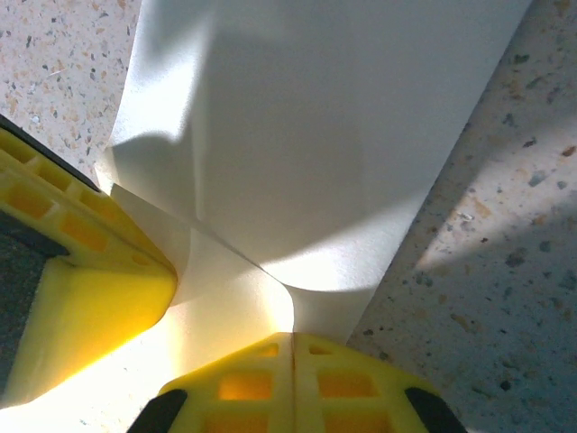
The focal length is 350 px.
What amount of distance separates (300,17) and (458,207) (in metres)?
0.058

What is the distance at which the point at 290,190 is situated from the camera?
3.54 inches

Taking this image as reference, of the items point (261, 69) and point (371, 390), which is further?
point (261, 69)

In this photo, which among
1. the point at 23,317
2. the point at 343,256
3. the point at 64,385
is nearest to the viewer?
the point at 23,317

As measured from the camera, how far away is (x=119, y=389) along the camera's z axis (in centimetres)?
12.4

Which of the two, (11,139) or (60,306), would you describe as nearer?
(60,306)

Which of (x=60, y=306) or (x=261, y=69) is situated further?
(x=261, y=69)

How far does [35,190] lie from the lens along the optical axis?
7.4cm

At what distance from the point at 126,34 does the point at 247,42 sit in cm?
4.4

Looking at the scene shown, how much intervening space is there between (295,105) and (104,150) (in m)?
0.069

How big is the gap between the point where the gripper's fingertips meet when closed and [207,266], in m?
0.034

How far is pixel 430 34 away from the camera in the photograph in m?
0.074

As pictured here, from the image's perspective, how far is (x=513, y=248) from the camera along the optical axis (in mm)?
72

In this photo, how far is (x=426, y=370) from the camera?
3.19 inches

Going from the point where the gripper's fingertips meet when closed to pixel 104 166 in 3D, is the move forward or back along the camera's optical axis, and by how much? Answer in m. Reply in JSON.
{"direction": "forward", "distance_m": 0.023}

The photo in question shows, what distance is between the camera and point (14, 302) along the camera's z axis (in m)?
0.061

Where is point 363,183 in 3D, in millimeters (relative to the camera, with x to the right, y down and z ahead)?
(17, -9, 82)

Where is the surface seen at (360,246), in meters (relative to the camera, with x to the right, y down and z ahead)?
(0.017, 0.006, 0.084)

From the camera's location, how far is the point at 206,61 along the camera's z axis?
97 millimetres

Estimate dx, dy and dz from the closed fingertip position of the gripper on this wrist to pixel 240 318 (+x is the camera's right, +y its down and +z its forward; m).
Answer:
(-0.015, -0.007, 0.007)

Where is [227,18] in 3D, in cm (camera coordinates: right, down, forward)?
(-1.7, -5.4, 9.3)

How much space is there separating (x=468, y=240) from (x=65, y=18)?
0.141 m

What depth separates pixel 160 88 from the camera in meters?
0.104

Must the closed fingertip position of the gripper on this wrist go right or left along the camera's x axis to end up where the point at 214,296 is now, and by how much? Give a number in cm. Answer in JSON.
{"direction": "left", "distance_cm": 2.3}

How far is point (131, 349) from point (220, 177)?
70mm

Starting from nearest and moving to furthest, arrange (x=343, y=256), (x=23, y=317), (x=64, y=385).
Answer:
1. (x=23, y=317)
2. (x=343, y=256)
3. (x=64, y=385)

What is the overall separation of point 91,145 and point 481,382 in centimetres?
13.2
